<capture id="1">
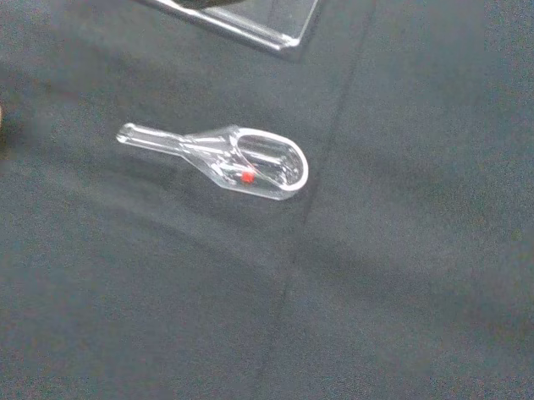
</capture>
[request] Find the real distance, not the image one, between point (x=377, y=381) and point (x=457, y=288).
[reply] ~3.0 inches.
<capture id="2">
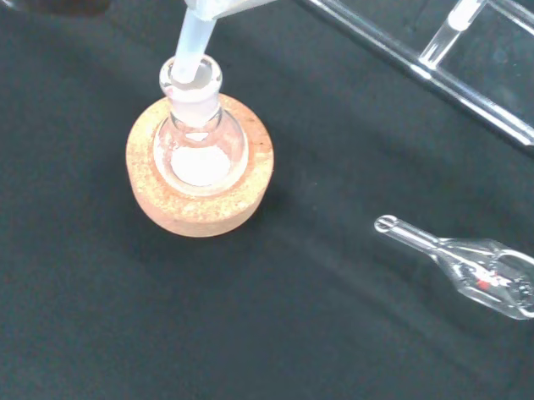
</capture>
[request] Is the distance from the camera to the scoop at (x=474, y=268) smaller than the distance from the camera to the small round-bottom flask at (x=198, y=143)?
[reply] No.
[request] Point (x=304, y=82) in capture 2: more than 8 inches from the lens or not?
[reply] Yes.
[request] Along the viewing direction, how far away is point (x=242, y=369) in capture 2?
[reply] ~10.6 inches.
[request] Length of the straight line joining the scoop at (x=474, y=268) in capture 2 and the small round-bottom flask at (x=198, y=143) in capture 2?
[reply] ~6.7 inches.
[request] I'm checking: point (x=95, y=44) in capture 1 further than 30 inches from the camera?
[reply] No.
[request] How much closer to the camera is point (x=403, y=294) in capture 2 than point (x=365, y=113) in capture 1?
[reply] 2.0 inches.
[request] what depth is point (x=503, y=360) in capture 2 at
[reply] ~11.6 inches.
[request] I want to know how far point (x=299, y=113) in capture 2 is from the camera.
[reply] ~12.9 inches.
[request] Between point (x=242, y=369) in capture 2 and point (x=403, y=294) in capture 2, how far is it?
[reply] ~4.0 inches.
